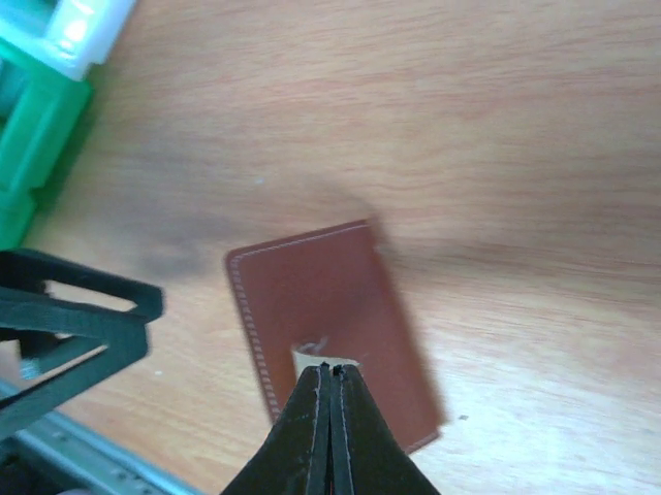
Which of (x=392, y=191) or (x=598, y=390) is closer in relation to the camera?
(x=598, y=390)

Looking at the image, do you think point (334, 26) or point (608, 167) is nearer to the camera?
point (608, 167)

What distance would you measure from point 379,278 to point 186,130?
0.166 metres

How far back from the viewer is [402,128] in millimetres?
195

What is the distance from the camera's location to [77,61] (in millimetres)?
272

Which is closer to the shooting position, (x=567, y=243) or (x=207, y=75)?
(x=567, y=243)

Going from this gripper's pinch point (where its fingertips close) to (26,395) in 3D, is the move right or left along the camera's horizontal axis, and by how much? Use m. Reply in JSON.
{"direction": "left", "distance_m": 0.104}

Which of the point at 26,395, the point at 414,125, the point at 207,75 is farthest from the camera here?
the point at 207,75

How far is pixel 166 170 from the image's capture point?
10.84 inches

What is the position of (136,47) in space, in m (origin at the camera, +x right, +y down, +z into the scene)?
(-0.139, -0.143, 0.292)

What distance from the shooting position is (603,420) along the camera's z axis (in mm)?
155

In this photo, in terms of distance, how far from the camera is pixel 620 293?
153mm

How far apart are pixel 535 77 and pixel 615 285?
8.9 cm

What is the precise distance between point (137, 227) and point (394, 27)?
0.213 meters

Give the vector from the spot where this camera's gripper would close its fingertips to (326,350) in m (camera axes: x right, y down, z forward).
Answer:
(-0.001, 0.009, 0.069)

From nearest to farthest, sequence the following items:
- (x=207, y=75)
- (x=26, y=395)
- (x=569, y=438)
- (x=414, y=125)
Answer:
(x=26, y=395), (x=569, y=438), (x=414, y=125), (x=207, y=75)

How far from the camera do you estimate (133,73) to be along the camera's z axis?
29.3cm

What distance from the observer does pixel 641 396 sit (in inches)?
5.90

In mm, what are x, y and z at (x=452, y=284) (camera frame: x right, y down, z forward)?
(57, 18, 183)

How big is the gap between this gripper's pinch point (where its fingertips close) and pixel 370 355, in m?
0.085

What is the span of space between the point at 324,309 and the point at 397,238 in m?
0.053

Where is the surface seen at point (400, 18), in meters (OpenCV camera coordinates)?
(0.035, -0.111, 0.197)

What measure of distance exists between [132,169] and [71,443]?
23.8 cm

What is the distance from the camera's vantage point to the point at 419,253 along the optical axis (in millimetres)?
191

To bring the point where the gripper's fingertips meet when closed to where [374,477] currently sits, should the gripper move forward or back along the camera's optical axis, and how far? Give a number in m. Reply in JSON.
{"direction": "back", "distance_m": 0.044}

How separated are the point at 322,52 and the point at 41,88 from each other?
201 millimetres

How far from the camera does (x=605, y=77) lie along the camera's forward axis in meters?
0.156
